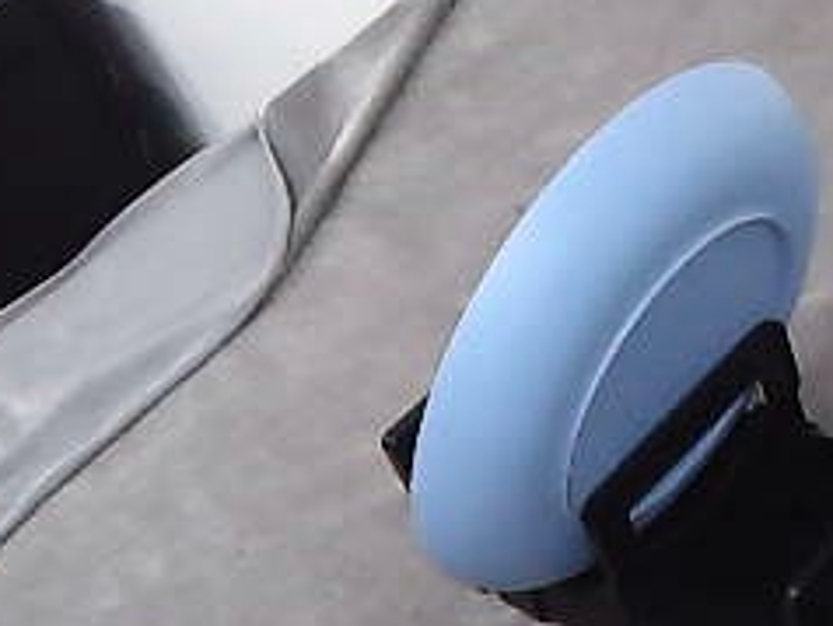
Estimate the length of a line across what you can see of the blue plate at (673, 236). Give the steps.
True span ≈ 18.5 cm
Opposite edges: (427, 549), (788, 99)
Span in pixels = √((788 - 427)² + (549 - 99)²) = 577 px
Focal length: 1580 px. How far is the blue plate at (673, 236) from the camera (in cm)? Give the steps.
Distance = focal length × true span / span in pixels = 1580 × 18.5 / 577 = 50.7 cm
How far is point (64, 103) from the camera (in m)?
1.829
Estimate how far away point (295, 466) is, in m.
0.727
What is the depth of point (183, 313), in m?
0.861
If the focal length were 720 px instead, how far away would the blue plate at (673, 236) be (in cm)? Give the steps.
Distance = focal length × true span / span in pixels = 720 × 18.5 / 577 = 23.1 cm
